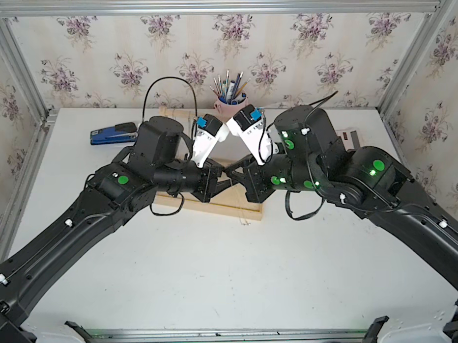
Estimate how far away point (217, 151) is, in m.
0.632
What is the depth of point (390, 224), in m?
0.439
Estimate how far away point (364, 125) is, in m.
1.216
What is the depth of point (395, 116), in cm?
123.0
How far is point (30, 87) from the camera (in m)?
1.144
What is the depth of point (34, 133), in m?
1.209
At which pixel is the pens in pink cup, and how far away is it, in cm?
(230, 92), 113.7 cm
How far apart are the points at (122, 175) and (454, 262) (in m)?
0.439
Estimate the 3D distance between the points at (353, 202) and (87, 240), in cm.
39.6
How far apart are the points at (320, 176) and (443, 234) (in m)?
0.150
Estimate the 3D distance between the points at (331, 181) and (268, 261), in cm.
51.1
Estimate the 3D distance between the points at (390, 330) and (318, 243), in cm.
29.9
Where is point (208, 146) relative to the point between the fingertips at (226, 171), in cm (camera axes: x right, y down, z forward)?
-3.5, -4.6, -3.2
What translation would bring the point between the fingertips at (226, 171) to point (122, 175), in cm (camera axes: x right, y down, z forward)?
-16.4, -0.2, -12.1
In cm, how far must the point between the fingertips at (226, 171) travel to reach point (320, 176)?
21.8
